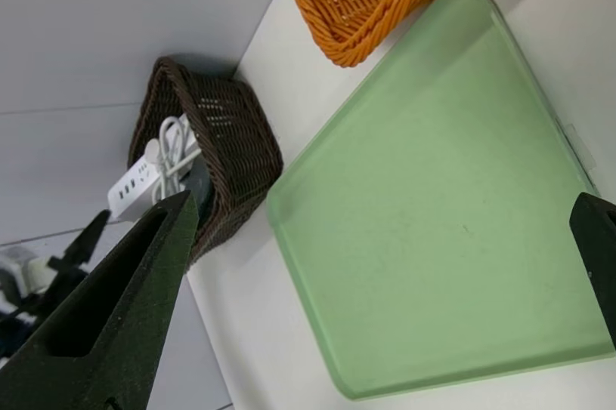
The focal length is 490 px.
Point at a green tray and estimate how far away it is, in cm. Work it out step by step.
Pixel: (421, 199)
Endpoints: (375, 67), (497, 373)
Size in the image = √((497 − 375)² + (373 − 67)²) = 329 px
Physical size ≈ 27.5 cm
Distance = focal length × physical size / size in the image = 490 × 27.5 / 329 = 41.0 cm
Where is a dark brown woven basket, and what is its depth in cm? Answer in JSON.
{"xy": [216, 100], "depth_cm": 54.9}
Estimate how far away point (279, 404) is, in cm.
74.6
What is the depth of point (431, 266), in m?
0.421
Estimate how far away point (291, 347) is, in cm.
67.1
